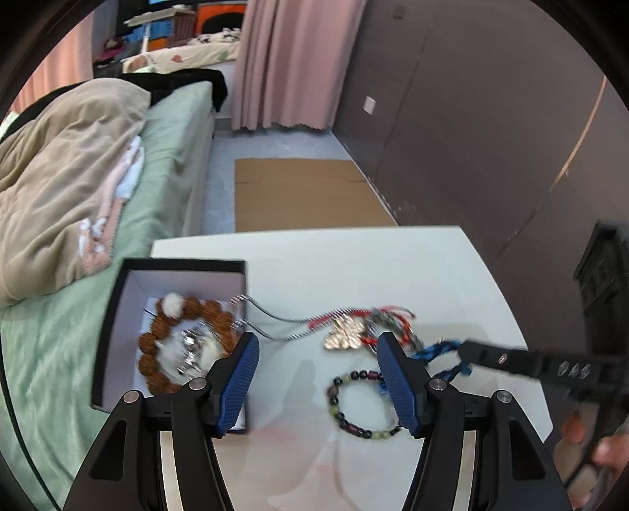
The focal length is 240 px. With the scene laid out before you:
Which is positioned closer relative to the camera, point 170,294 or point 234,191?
point 170,294

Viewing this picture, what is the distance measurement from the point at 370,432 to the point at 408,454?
43 millimetres

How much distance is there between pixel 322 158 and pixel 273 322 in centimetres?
128.7

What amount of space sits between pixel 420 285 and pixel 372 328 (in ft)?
0.307

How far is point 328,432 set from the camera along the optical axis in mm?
158

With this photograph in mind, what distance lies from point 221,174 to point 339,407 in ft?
3.784

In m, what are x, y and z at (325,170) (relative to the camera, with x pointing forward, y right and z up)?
(1.193, 0.048, 0.538)

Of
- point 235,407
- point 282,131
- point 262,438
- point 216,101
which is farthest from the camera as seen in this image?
point 282,131

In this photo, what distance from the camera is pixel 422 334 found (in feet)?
0.738

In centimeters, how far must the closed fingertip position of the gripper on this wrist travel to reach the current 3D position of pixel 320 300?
9.8

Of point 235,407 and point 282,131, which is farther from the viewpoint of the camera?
point 282,131

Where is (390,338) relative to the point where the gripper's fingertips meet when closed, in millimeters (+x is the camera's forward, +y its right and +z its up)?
(-25, 34, 5)

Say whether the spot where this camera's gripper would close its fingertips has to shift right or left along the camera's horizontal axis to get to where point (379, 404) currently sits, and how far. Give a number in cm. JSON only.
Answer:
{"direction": "right", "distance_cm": 5.3}

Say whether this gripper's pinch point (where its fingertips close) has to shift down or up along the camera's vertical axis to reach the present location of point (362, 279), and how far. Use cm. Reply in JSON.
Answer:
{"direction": "up", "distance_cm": 2.8}

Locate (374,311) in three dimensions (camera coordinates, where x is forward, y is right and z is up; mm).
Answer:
(221, 54, -36)

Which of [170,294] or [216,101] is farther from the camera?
[216,101]

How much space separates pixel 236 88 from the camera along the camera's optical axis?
103.5 centimetres

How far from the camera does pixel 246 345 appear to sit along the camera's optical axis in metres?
0.100

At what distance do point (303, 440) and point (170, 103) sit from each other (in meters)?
0.919

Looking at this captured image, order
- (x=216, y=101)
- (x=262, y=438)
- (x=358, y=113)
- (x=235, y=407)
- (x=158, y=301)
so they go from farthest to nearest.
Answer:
(x=358, y=113) → (x=216, y=101) → (x=158, y=301) → (x=262, y=438) → (x=235, y=407)

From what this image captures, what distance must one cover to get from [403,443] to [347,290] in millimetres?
157

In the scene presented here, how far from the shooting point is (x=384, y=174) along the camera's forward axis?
107.5 centimetres

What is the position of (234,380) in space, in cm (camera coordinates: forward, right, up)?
(8.0, -3.0, -4.0)

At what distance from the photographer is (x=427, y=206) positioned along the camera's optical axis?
0.836 metres

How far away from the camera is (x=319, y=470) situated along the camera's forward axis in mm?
138

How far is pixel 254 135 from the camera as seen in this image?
1.343 meters

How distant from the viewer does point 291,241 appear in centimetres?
26.4
